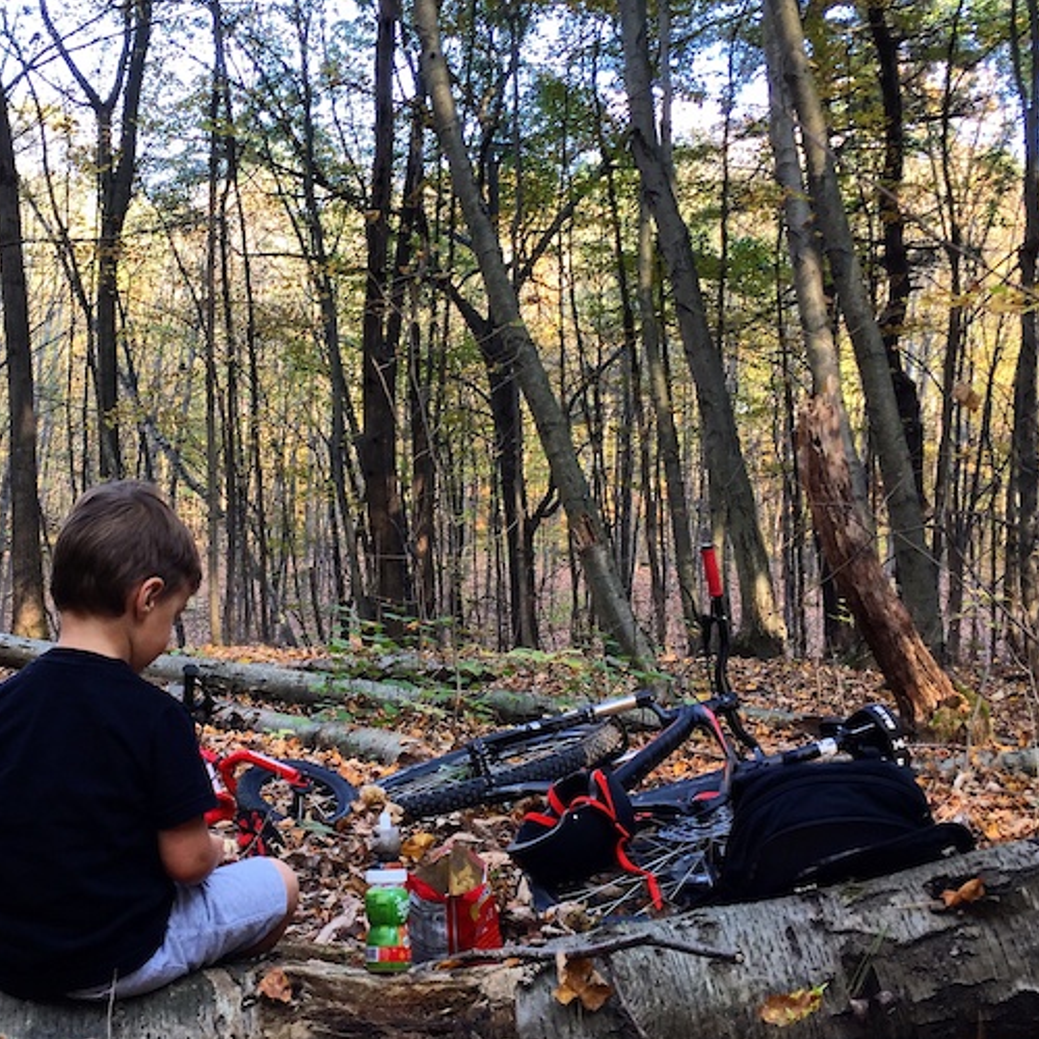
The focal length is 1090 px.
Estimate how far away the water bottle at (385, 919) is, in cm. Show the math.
Edge pixels: (388, 867), (387, 972)
Real size ≈ 25.5 cm
Size in pixels = √((388 − 387)² + (972 − 867)²) = 105 px
Depth = focal length × real size ÷ size in pixels = 1090 × 25.5 ÷ 105 = 264.7 cm
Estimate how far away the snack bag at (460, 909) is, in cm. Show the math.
Edge pixels: (453, 841), (453, 955)
Real size ≈ 31.4 cm
Size in pixels = 955 − 841 = 114 px
Depth = focal length × real size ÷ size in pixels = 1090 × 31.4 ÷ 114 = 300.2 cm
